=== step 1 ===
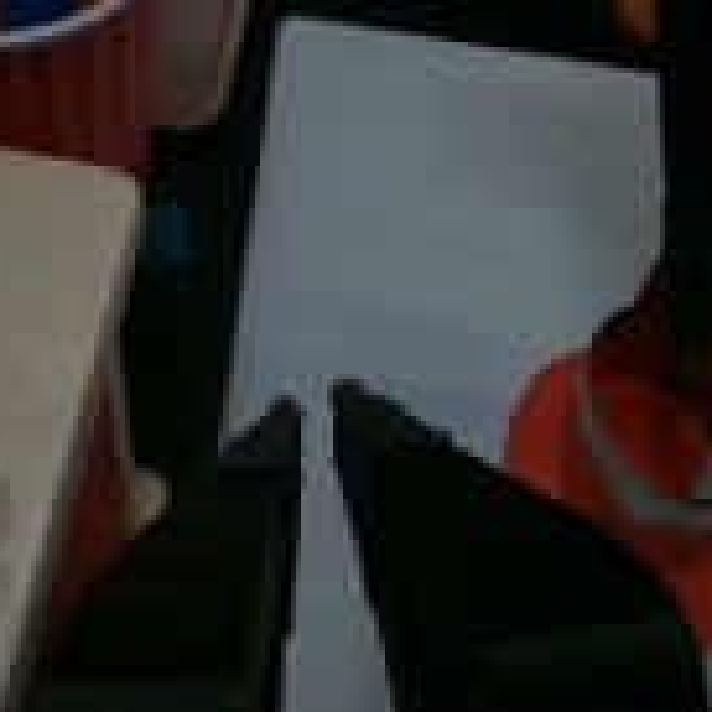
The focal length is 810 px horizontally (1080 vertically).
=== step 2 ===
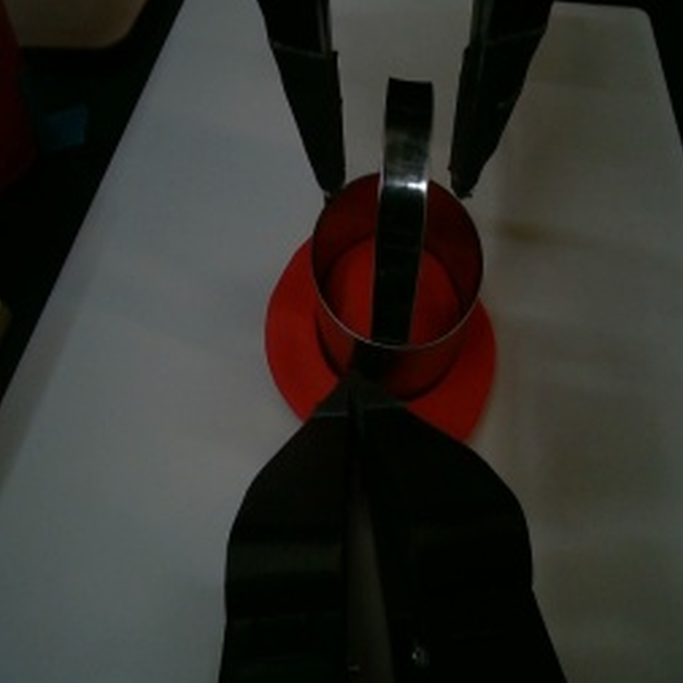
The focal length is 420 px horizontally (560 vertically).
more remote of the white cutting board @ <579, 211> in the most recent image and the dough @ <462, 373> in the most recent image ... white cutting board
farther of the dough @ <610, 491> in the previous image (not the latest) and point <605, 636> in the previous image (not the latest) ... dough @ <610, 491> in the previous image (not the latest)
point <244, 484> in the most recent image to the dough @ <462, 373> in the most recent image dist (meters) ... 0.079
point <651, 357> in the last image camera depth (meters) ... 0.156
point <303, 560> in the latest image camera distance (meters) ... 0.070
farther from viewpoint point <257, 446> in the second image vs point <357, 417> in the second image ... point <257, 446> in the second image
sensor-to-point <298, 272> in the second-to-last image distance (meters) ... 0.315
